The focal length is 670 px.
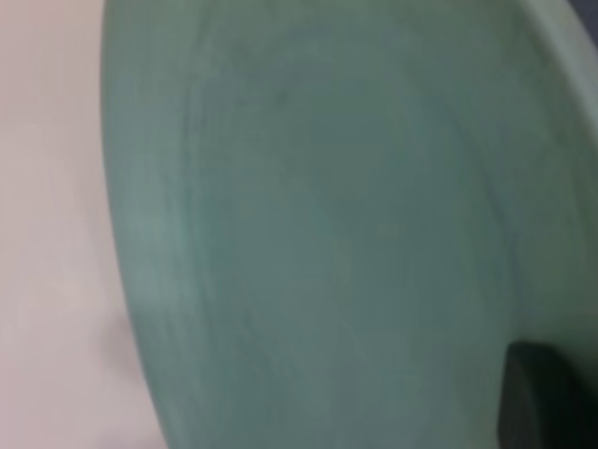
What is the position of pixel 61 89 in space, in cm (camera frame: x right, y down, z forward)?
(-11.7, -6.7, 33.4)

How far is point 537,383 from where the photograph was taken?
0.11 metres

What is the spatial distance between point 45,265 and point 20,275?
0.01 m

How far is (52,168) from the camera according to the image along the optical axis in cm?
32.7

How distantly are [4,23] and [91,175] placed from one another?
8.4 cm

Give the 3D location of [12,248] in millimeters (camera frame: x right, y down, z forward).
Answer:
(-134, 11, 318)

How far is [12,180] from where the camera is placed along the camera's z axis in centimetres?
32.2

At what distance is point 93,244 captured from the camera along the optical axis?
32.8 cm

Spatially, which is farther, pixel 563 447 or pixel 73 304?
pixel 73 304

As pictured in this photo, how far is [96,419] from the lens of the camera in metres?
0.32

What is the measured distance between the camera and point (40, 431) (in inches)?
12.26

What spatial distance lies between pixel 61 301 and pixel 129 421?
66 millimetres

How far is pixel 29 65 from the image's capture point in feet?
1.09

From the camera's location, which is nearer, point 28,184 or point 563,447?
point 563,447

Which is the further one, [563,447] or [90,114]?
[90,114]

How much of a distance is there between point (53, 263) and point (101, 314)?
0.03m

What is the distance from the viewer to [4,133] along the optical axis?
324 millimetres

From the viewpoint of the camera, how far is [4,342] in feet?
1.02

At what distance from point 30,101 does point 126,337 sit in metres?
0.12

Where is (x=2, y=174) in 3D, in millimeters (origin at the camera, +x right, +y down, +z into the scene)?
(-139, -24, 321)

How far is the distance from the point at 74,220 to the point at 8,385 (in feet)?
0.27
